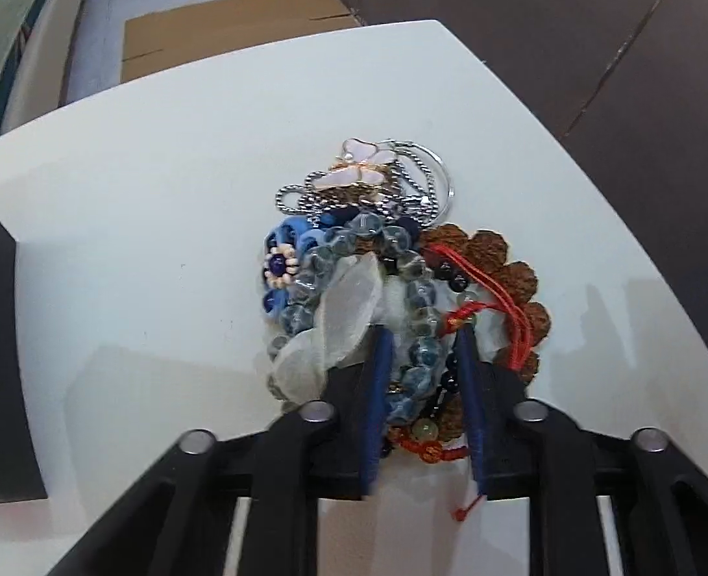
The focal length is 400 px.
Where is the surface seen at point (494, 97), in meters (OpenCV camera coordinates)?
(0.087, -0.119, 0.220)

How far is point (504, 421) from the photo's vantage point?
3.01 inches

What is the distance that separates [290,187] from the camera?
17.6cm

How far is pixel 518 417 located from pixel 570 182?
0.175 meters

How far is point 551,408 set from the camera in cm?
7.6

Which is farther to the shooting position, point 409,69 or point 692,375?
point 409,69

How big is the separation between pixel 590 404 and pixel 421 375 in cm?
9.5

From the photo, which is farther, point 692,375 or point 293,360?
point 692,375

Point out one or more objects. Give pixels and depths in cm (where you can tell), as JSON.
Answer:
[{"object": "blue-grey glass bead bracelet", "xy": [414, 301]}, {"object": "white table", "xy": [161, 223], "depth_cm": 16.0}, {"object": "clear pouch", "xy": [342, 321]}, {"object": "brown seed bracelet", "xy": [511, 275]}]

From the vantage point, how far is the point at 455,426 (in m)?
0.122

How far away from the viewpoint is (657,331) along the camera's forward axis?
0.163 meters

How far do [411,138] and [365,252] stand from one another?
0.102 metres

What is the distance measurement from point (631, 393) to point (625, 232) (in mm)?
95

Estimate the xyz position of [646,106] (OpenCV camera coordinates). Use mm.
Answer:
(400, -245, 401)

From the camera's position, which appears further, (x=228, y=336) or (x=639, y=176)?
(x=639, y=176)

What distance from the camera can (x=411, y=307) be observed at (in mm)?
121

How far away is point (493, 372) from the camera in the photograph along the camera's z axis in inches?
3.61

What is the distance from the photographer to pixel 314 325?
0.381 feet
